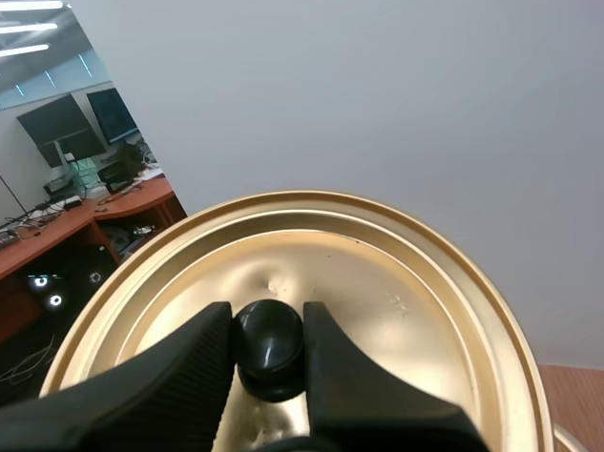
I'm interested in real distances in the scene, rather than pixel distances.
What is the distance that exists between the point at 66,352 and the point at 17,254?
6.401ft

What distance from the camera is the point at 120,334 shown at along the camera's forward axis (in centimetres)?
15.5

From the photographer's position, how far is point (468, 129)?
0.330 metres

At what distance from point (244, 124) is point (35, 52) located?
3.318 meters

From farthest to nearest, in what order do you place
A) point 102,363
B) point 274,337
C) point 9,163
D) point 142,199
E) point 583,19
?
point 9,163 > point 142,199 > point 583,19 > point 102,363 > point 274,337

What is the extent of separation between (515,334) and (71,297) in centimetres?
224.9

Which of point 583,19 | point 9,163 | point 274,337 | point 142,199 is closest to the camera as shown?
point 274,337

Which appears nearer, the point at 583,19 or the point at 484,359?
the point at 484,359

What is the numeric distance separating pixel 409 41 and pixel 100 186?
7.623ft

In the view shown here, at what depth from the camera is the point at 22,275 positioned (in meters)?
1.890

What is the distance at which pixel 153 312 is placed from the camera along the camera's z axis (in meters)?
0.164

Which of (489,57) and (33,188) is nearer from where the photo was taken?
(489,57)

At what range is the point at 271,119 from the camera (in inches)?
15.50

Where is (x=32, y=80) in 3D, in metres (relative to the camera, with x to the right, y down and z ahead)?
(-2.067, -1.121, 2.853)

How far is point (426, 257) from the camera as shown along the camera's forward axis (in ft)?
0.491

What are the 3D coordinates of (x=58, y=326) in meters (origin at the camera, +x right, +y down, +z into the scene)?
(-1.382, 0.572, 2.113)

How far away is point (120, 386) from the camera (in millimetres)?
66

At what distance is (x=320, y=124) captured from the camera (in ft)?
1.241

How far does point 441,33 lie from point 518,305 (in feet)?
1.006

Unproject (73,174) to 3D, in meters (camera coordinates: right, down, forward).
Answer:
(-1.401, -0.315, 2.282)

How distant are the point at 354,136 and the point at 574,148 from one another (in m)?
0.193

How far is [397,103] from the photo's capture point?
339 mm
